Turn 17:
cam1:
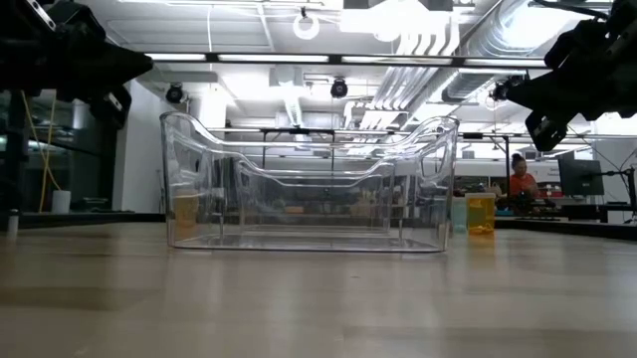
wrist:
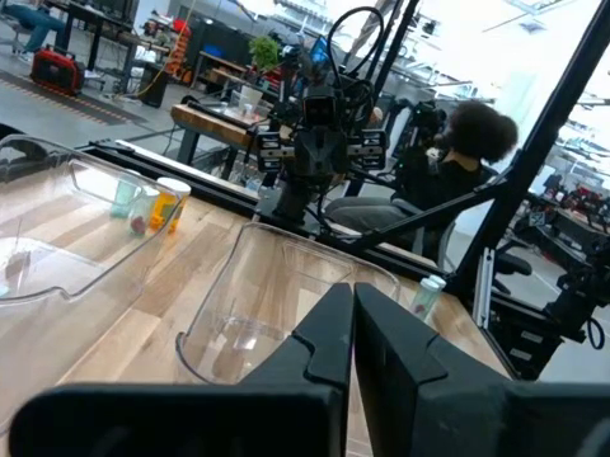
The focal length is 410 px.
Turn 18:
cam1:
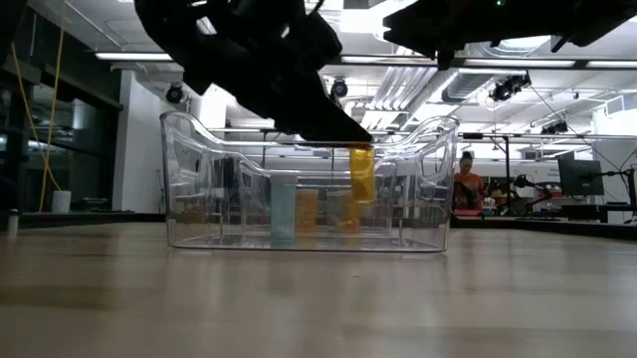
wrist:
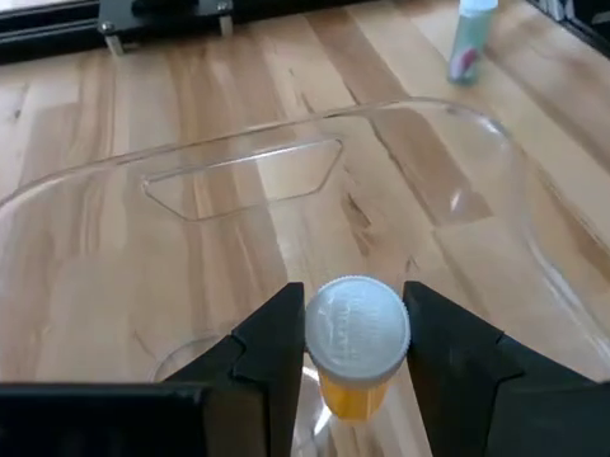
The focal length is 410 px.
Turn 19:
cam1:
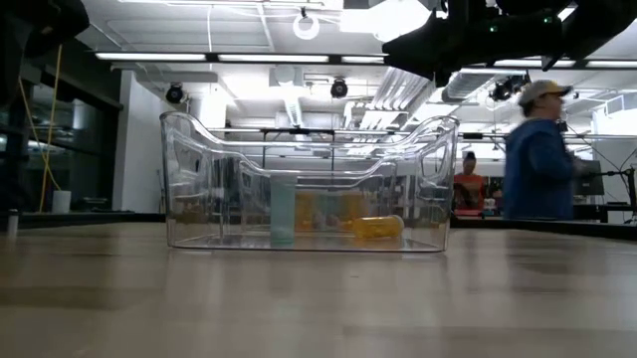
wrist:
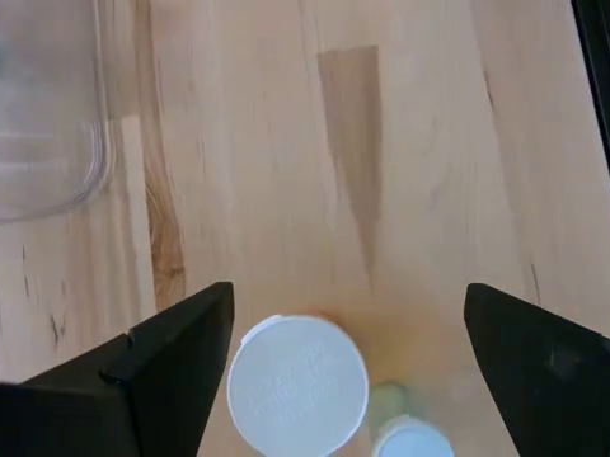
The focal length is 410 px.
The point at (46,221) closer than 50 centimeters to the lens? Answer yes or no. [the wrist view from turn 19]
Yes.

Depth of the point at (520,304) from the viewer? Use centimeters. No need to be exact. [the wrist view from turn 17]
Approximately 82 centimeters.

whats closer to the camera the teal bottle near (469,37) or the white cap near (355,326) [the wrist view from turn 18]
The white cap is in front.

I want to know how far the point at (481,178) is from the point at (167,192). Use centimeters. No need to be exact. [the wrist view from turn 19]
Around 18 centimeters.

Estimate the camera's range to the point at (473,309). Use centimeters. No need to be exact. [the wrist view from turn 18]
Depth: 21 centimeters.

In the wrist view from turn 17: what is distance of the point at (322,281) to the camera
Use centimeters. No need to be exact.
Somewhere near 61 centimeters.

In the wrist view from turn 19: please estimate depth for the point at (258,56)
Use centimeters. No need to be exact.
The camera is 24 centimeters from the point at (258,56).

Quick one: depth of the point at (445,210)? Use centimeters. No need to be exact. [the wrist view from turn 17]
Roughly 74 centimeters.

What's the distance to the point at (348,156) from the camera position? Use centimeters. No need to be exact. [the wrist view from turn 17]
The depth is 61 centimeters.

